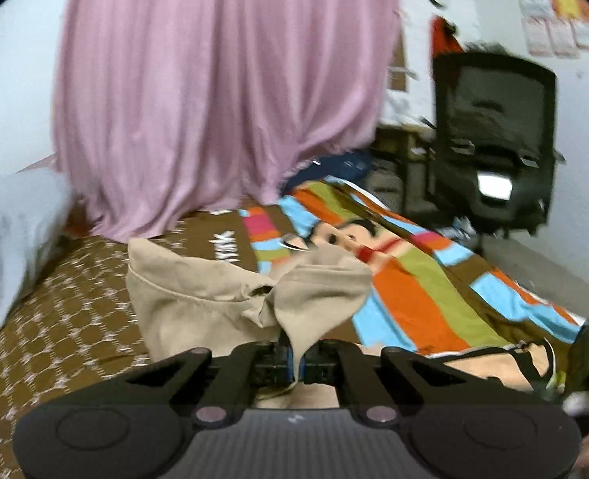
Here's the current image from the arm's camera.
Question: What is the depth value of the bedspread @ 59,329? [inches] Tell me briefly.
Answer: From where the picture was taken, the bedspread @ 59,329 is about 19.8 in away.

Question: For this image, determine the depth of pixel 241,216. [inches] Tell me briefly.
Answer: The distance from the camera to pixel 241,216 is 42.3 in.

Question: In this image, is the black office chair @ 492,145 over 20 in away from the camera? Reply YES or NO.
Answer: YES

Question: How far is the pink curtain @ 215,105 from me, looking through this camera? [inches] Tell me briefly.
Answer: Seen from the camera, the pink curtain @ 215,105 lies at a depth of 45.2 in.

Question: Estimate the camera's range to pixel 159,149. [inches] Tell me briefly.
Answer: The distance between the lens and pixel 159,149 is 39.5 in.

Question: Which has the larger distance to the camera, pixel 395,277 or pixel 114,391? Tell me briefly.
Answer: Seen from the camera, of pixel 395,277 and pixel 114,391 the further one is pixel 395,277.

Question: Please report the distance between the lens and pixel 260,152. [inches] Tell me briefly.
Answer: The distance between the lens and pixel 260,152 is 52.3 in.

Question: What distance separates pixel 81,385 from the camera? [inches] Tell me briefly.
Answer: The distance from the camera to pixel 81,385 is 14.5 in.

